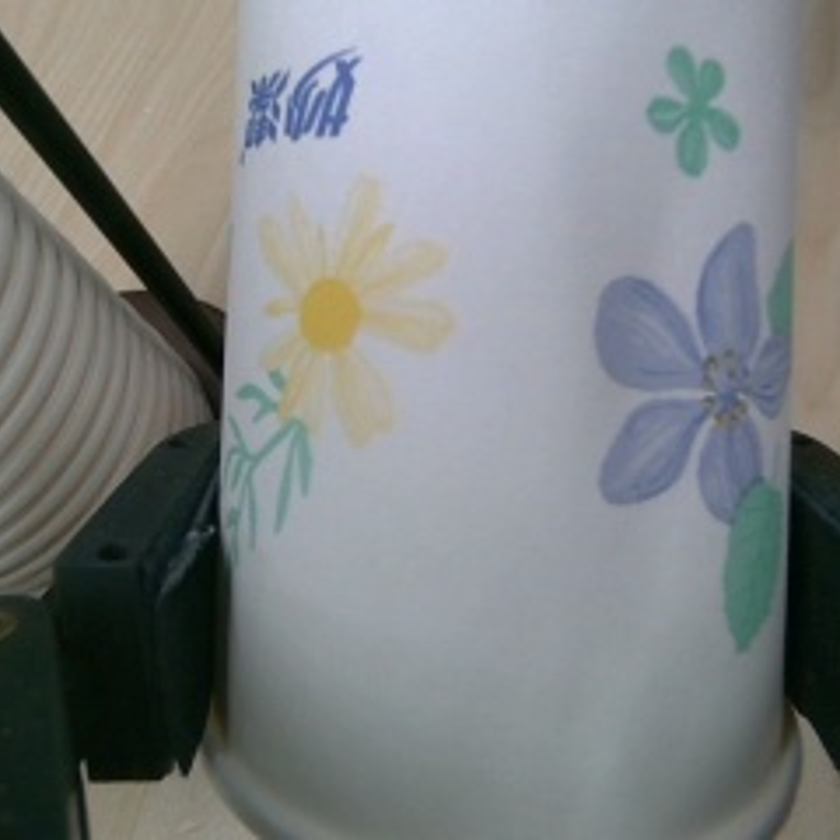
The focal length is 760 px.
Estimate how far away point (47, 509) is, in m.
0.132
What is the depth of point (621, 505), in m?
0.053
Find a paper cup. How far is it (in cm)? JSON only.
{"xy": [512, 337], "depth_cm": 5.2}
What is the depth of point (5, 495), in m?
0.124
